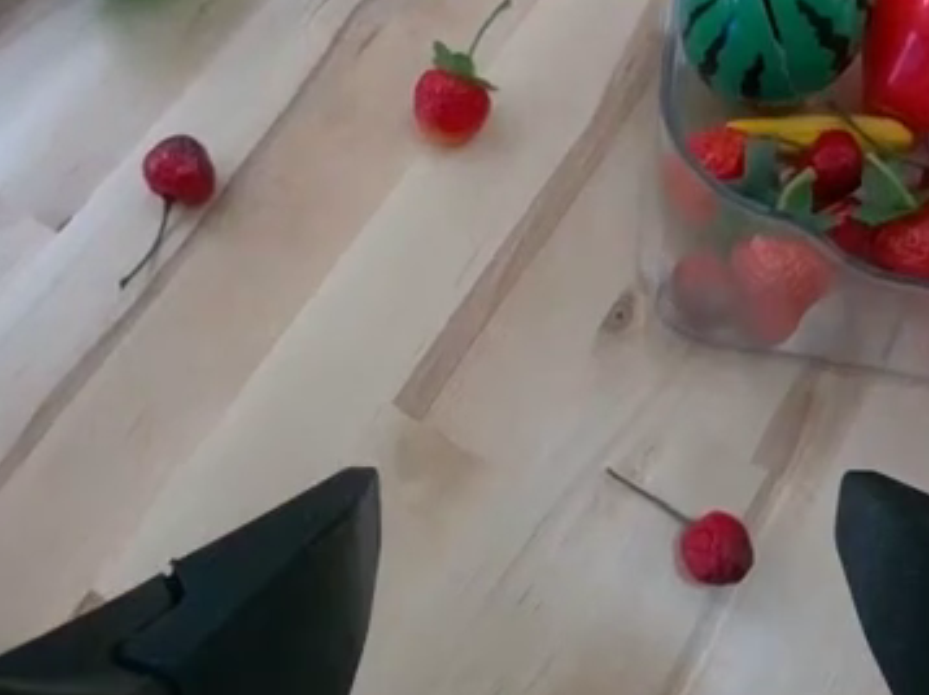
Suppose the picture is mirrored left-to-right. Is the striped green melon then to the left or right of the strawberry at 452,92?
A: left
B: right
A: left
If the striped green melon were pushed sideways toward the image's middle, would it go right or left?
A: left
B: right
A: left
